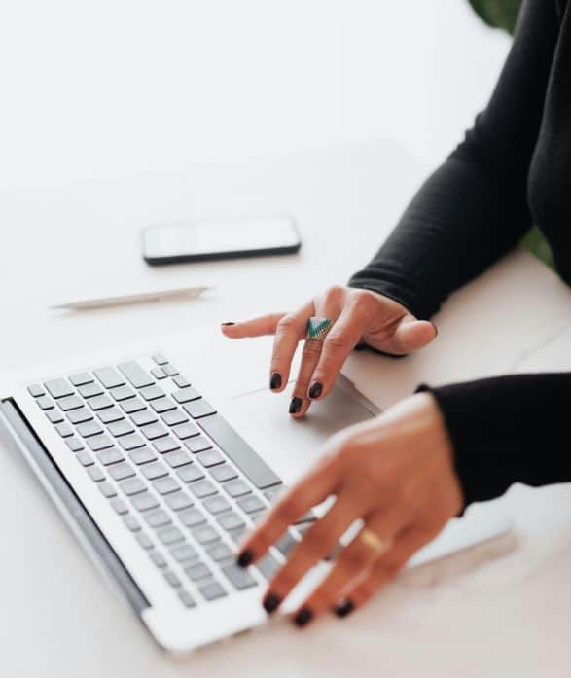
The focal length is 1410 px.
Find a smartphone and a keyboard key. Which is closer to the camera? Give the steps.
Smartphone: pixel (220, 239), depth ≈ 133.8 cm
Keyboard key: pixel (239, 451), depth ≈ 104.0 cm
Compare the depths: 104.0 < 133.8
Closer: keyboard key
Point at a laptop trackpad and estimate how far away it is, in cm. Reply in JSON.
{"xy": [304, 428], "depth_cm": 108.9}
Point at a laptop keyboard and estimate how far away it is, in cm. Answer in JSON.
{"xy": [168, 473], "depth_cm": 101.5}
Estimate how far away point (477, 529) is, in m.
1.00
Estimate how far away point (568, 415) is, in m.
1.02
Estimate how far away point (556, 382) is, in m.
1.03
